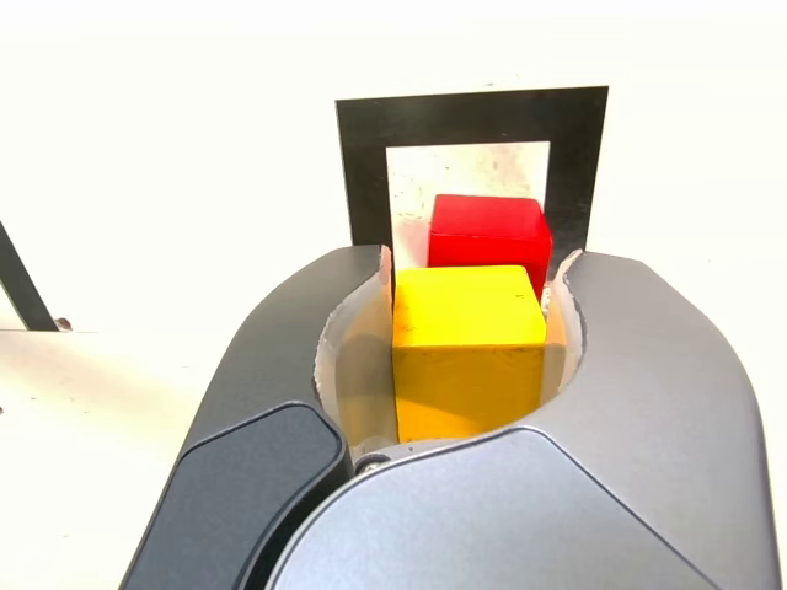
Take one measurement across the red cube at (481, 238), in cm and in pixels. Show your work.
True size ≈ 3.9 cm
Edge pixels: (429, 228), (550, 252)
Apparent size = √((550 - 429)² + (252 - 228)²) = 123 px
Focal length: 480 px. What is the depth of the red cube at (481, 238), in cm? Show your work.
Distance = focal length · true size / apparent size = 480 · 3.9 / 123 = 15.2 cm
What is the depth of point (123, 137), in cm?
19.4
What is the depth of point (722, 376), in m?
0.067
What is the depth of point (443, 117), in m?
0.171
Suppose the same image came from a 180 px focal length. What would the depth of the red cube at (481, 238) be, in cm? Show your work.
Distance = focal length · true size / apparent size = 180 · 3.9 / 123 = 5.7 cm
